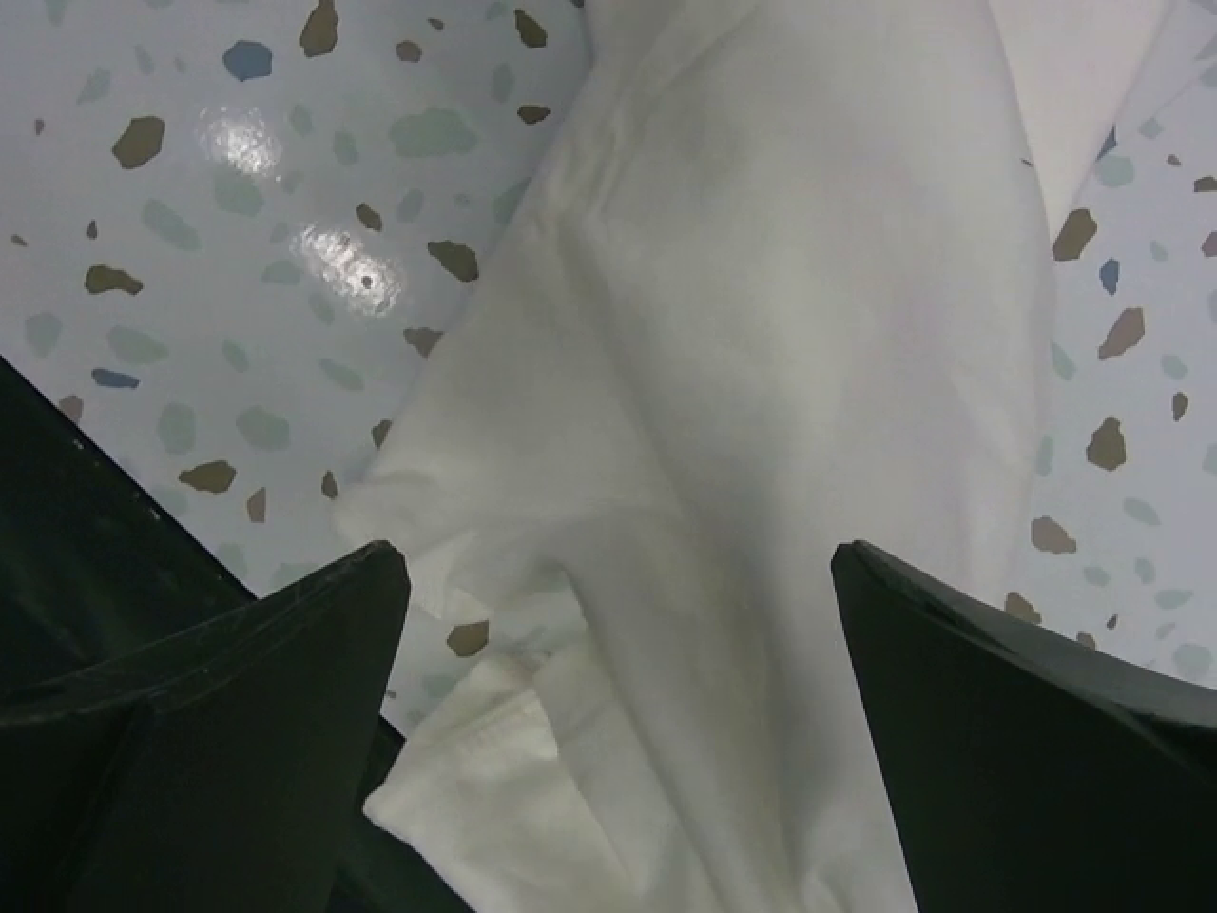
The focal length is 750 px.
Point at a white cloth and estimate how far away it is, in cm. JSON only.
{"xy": [750, 347], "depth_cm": 18.5}
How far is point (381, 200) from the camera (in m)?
0.25
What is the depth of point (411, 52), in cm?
23.8
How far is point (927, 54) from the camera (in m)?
0.20
